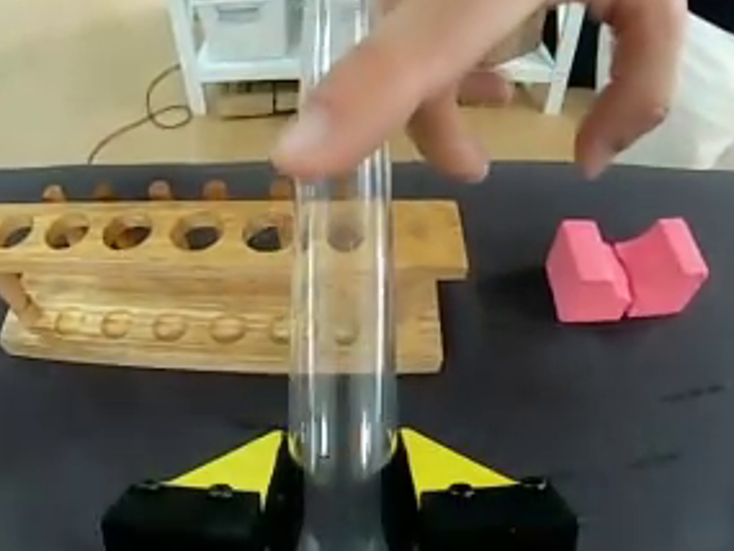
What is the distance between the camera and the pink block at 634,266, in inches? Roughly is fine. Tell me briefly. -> About 11 inches.
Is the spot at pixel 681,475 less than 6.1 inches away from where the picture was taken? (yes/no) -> no
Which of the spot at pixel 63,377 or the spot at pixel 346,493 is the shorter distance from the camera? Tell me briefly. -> The closer one is the spot at pixel 346,493.
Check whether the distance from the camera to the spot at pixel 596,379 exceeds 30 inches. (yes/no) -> no
